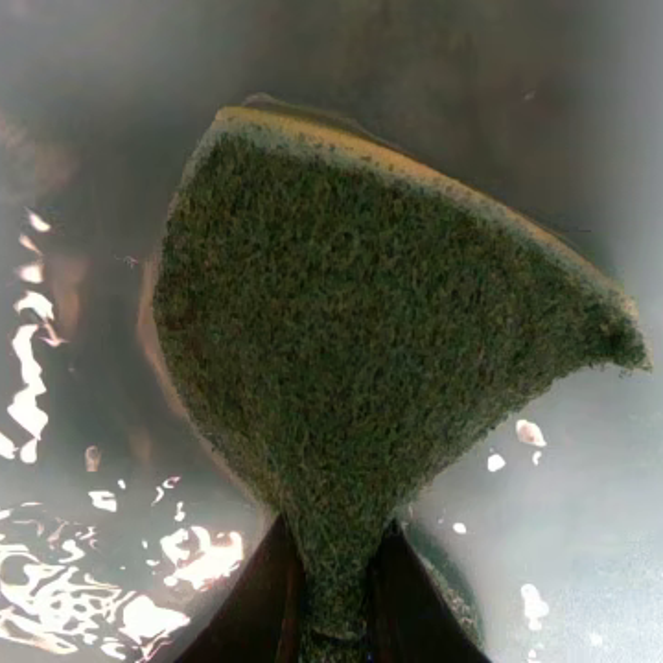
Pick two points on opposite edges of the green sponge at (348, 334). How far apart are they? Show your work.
Real span ≈ 5.3 cm
Opposite edges: (188, 164), (460, 453)
Span in the image = √((460 − 188)² + (453 − 164)²) = 397 px
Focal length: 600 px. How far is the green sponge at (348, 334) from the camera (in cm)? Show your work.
Depth = focal length × real span / span in the image = 600 × 5.3 / 397 = 8.0 cm
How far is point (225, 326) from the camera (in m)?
0.08
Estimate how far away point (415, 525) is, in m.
0.10
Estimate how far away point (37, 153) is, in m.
0.08
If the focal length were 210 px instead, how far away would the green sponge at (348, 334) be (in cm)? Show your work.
Depth = focal length × real span / span in the image = 210 × 5.3 / 397 = 2.8 cm
